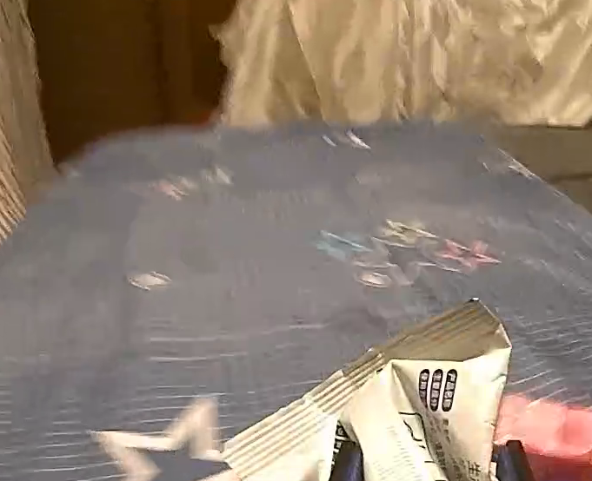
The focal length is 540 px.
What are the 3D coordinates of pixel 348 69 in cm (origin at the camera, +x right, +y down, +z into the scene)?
(12.6, -48.8, 146.0)

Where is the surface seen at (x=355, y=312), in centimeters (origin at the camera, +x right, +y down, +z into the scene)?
(5.9, 7.1, 52.8)

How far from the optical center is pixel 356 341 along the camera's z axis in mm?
484

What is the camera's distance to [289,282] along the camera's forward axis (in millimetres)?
582

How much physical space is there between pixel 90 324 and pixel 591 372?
497mm

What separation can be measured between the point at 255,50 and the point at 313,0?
205 millimetres

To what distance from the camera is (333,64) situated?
1.441 meters

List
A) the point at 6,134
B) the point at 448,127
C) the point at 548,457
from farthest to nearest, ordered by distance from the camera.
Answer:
1. the point at 6,134
2. the point at 448,127
3. the point at 548,457

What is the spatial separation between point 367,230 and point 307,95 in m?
0.846

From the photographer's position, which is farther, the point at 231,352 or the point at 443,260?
the point at 443,260

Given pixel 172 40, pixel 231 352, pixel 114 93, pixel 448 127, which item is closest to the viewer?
pixel 231 352

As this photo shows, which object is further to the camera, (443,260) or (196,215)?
(196,215)

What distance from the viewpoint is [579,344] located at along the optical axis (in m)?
0.455

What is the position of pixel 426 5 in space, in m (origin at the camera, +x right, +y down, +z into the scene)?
(0.324, -0.675, 1.378)

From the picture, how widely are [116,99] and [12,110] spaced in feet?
2.316

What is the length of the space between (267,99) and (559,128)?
0.763 m

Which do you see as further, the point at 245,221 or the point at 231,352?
the point at 245,221

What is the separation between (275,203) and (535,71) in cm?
105.4

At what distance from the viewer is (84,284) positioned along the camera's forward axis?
0.604 m

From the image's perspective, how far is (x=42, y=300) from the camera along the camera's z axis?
578mm

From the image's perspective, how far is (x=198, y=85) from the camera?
6.456ft

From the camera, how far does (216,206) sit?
78.2 centimetres

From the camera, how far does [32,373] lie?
18.22 inches
